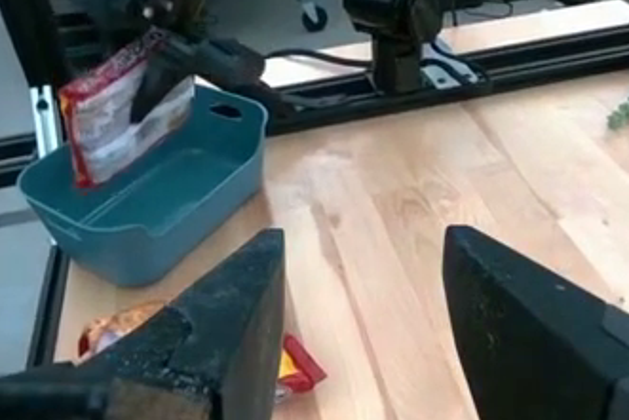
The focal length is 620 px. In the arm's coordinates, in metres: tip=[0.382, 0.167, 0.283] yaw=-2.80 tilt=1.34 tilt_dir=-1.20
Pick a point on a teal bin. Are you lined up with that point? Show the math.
Teal bin: pixel (141, 229)
Spot straight below the gripper: below the picture
Gap right in the picture ≈ -0.166 m
Gap up in the picture ≈ 0.270 m
Picture right, in the arm's axes = (cos(yaw), sin(yaw)) = (cos(-2.80), sin(-2.80)) = (-0.942, -0.335)
Picture up, in the arm's axes = (-sin(yaw), cos(yaw)) = (0.335, -0.942)
Move = gap right × picture right + gap up × picture up = -0.166 × (-0.942, -0.335) + 0.270 × (0.335, -0.942) = (0.247, -0.199) m
Target = tip + move = (0.382, 0.167) + (0.247, -0.199) = (0.629, -0.032) m
Distance to move = √(0.247² + (-0.199)²) = 0.317 m
Lined up (within 0.02 m)? 0.317 ≥ 0.02, so no
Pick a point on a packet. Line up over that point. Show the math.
Packet: pixel (107, 141)
Spot straight below the gripper: below the picture
Gap right in the picture ≈ -0.188 m
Gap up in the picture ≈ 0.316 m
Picture right, in the arm's axes = (cos(yaw), sin(yaw)) = (cos(-2.80), sin(-2.80)) = (-0.942, -0.335)
Picture up, in the arm's axes = (-sin(yaw), cos(yaw)) = (0.335, -0.942)
Move = gap right × picture right + gap up × picture up = -0.188 × (-0.942, -0.335) + 0.316 × (0.335, -0.942) = (0.283, -0.235) m
Target = tip + move = (0.382, 0.167) + (0.283, -0.235) = (0.665, -0.068) m
Distance to move = √(0.283² + (-0.235)²) = 0.368 m
Lined up before the move (within 0.02 m)? 0.368 ≥ 0.02, so no
